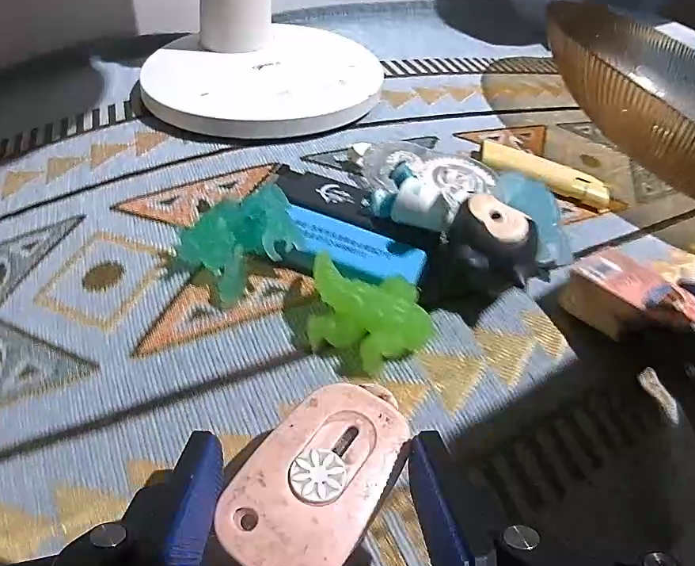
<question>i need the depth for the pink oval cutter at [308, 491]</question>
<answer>11 centimetres</answer>
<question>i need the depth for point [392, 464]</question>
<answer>12 centimetres</answer>
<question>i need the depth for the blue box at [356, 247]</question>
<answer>19 centimetres</answer>
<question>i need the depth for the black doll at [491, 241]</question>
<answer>17 centimetres</answer>
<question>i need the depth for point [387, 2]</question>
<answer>40 centimetres</answer>
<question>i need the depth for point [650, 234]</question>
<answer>26 centimetres</answer>
